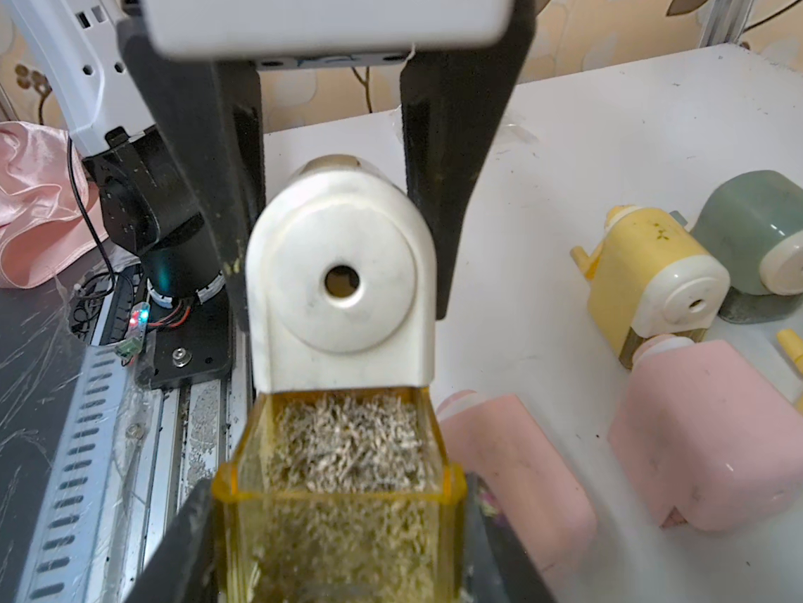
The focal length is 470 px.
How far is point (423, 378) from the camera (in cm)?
9.7
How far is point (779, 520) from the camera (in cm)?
24.5
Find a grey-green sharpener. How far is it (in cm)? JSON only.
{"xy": [766, 226], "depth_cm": 30.1}
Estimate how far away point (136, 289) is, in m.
0.42
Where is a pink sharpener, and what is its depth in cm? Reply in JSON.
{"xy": [719, 452], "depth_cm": 20.8}
